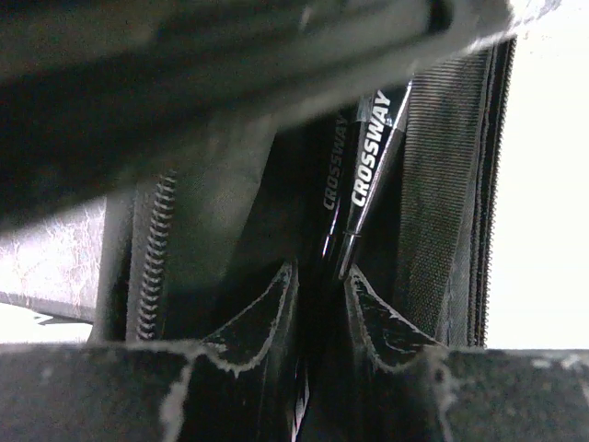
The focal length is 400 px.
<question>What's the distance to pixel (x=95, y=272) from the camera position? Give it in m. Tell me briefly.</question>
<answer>Pixel (x=95, y=272) sits about 0.184 m away.</answer>
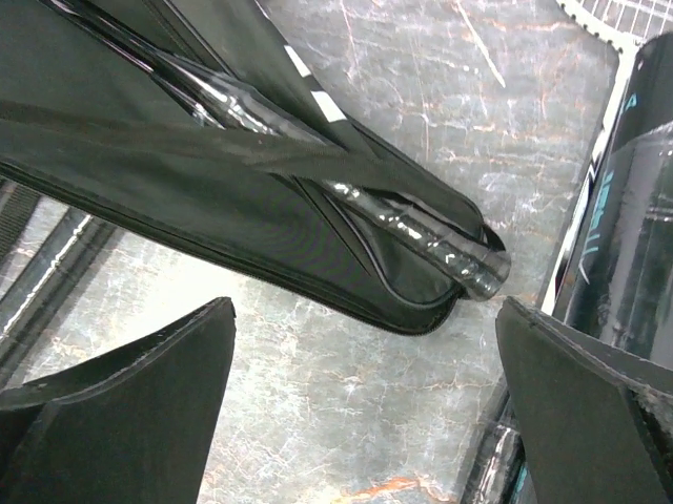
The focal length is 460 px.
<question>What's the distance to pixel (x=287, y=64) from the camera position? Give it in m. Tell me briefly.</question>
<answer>Pixel (x=287, y=64) sits about 0.231 m away.</answer>
